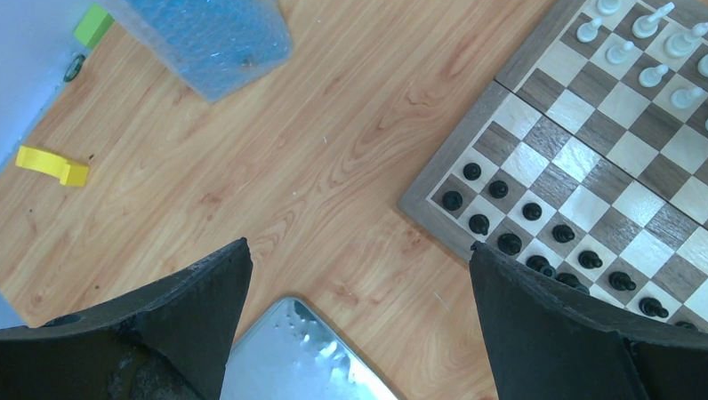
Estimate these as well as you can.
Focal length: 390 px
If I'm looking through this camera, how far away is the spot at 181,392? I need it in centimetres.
Close to 9.3 cm.
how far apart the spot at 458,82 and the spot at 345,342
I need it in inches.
Around 11.2 in.
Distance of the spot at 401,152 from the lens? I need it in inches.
It's about 15.1 in away.
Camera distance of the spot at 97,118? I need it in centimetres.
46.5 cm or so.
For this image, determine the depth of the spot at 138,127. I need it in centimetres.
Estimated at 45.2 cm.
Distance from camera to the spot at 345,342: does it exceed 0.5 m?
no
